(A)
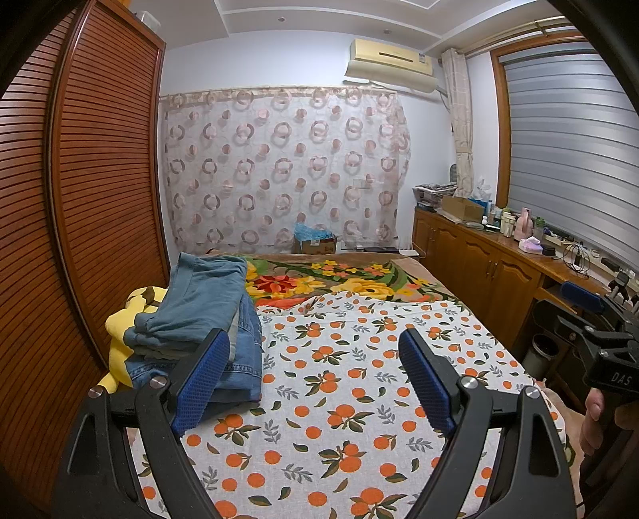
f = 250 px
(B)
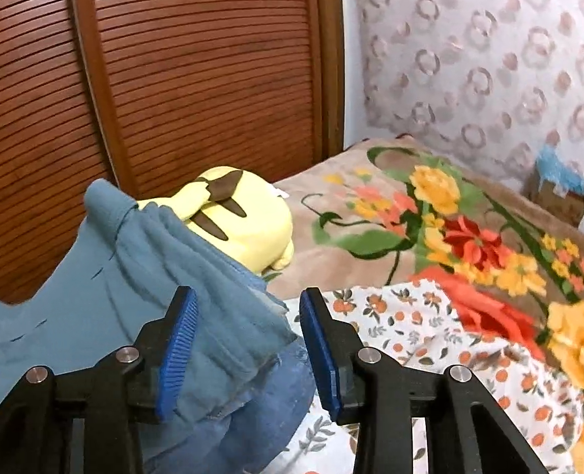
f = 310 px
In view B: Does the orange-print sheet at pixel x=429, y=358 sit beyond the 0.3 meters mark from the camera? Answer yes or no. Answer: yes
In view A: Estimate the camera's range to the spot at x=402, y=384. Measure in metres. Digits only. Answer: 0.36
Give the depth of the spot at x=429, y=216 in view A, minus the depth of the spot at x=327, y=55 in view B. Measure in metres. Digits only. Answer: 0.91
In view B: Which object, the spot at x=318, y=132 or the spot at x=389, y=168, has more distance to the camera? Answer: spot at x=318, y=132
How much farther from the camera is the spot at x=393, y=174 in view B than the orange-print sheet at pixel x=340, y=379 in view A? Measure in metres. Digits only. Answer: 0.58
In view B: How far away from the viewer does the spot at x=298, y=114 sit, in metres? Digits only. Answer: 1.16
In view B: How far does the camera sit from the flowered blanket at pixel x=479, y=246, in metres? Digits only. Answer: 0.75
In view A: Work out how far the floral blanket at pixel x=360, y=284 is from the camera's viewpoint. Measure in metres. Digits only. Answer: 1.27
